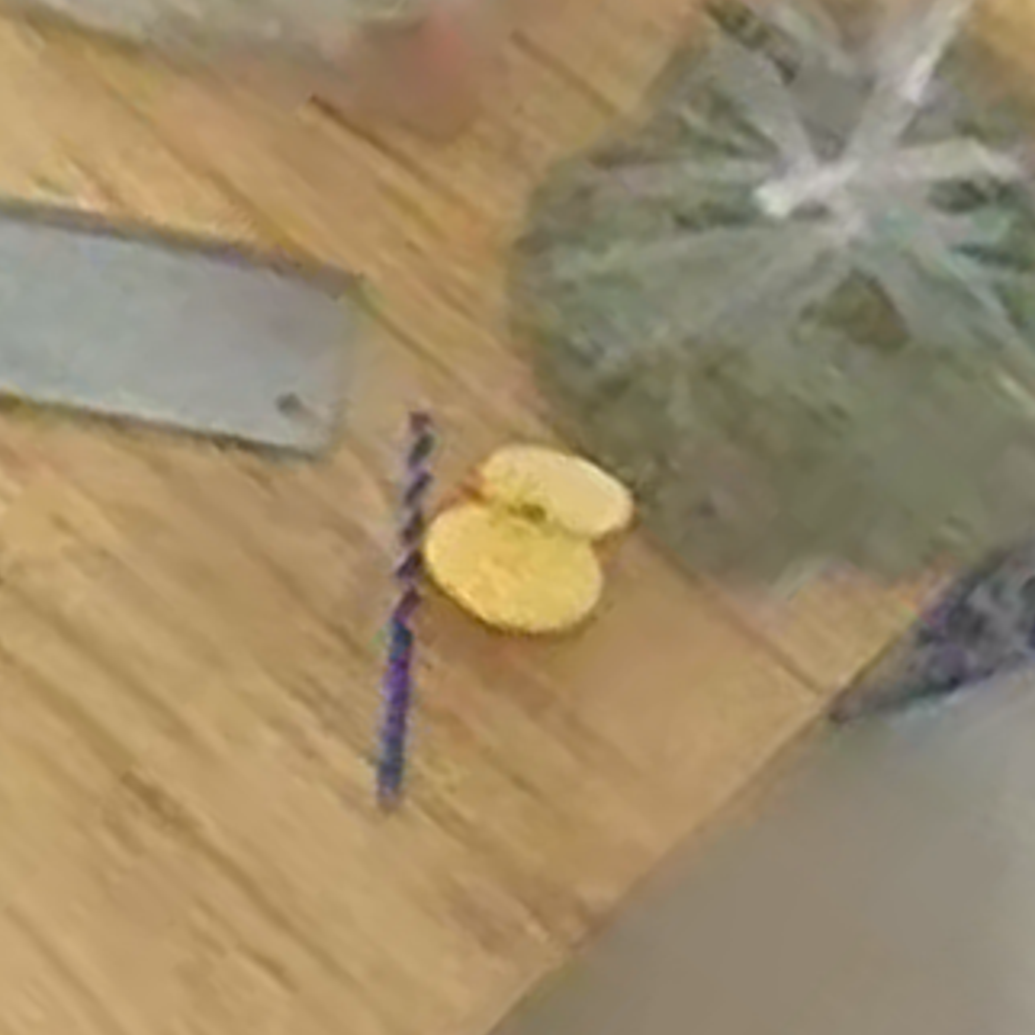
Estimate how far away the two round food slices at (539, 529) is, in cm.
81.0
